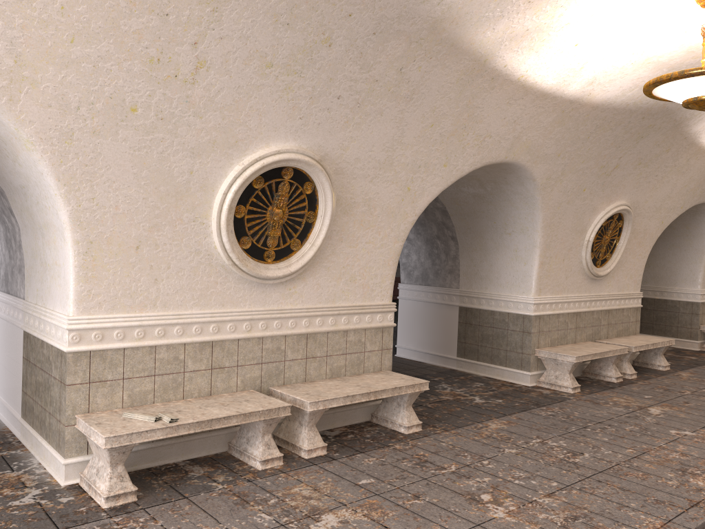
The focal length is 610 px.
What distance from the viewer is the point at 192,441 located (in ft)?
16.7

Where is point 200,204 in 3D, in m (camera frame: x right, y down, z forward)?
(-1.22, -0.48, 4.89)

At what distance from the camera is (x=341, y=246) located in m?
5.97

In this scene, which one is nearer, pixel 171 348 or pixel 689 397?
pixel 171 348

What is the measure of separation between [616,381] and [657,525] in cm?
499

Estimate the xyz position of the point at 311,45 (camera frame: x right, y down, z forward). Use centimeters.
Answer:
(-31, -164, 456)

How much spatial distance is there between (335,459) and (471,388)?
132 inches

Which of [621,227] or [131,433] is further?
[621,227]

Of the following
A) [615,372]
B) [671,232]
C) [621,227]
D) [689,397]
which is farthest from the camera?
[671,232]

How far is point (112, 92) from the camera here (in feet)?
13.4

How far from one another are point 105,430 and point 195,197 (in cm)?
185

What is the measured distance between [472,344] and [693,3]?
5.32 m

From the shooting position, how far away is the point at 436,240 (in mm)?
9575

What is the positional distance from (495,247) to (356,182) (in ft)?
11.9

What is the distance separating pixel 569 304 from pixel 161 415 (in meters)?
6.45

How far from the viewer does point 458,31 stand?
5.01 meters

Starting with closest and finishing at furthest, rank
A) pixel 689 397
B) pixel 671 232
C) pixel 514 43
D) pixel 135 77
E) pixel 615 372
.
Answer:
1. pixel 135 77
2. pixel 514 43
3. pixel 689 397
4. pixel 615 372
5. pixel 671 232

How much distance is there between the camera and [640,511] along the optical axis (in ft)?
14.4

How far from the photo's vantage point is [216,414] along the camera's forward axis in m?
4.63

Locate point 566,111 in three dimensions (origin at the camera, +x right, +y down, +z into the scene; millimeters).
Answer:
(2366, -1690, 6735)

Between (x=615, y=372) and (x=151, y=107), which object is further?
(x=615, y=372)

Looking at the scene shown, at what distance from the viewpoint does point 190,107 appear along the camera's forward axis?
444 centimetres

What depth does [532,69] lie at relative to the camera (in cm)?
585
